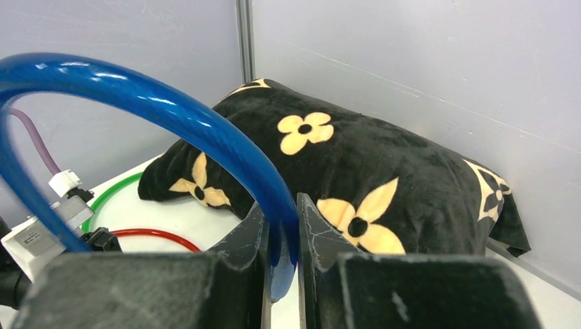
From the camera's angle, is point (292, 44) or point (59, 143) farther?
point (292, 44)

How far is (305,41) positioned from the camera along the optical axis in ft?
2.311

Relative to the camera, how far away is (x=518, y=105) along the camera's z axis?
472 millimetres

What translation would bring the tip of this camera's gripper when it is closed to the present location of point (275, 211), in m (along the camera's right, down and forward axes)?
(-0.003, -0.001, -0.045)

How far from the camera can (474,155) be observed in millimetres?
558

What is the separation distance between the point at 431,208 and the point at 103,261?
46.4 cm

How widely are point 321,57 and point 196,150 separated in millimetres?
360

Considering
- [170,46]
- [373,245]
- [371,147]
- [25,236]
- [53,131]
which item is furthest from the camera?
[170,46]

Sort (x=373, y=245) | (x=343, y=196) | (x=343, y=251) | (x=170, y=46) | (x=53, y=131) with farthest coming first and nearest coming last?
(x=170, y=46), (x=53, y=131), (x=343, y=196), (x=373, y=245), (x=343, y=251)

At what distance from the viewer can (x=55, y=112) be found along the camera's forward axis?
587mm

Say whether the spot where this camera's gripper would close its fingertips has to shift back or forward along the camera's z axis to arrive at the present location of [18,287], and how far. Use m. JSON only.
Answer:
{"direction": "forward", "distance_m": 0.127}

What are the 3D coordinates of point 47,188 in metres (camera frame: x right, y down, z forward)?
(-0.527, 0.051, 0.641)

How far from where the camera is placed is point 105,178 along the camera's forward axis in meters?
0.732

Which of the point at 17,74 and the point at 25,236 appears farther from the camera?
the point at 25,236

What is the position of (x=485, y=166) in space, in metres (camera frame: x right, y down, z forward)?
(0.353, 0.002, 0.529)

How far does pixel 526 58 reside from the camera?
0.438 meters

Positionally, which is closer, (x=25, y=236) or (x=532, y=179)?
(x=25, y=236)

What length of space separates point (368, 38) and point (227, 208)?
45.2cm

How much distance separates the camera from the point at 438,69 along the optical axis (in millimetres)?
530

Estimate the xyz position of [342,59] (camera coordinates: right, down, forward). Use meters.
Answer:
(0.119, -0.236, 0.660)

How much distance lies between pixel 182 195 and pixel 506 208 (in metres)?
0.640

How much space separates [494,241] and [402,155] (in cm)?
29.3

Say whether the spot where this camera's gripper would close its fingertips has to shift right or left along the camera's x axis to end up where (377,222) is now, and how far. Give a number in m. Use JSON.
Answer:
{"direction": "right", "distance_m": 0.133}

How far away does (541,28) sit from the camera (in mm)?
412

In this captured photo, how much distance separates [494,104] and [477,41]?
0.357 ft

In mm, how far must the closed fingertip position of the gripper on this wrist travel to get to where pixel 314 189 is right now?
331

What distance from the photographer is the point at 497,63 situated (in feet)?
1.526
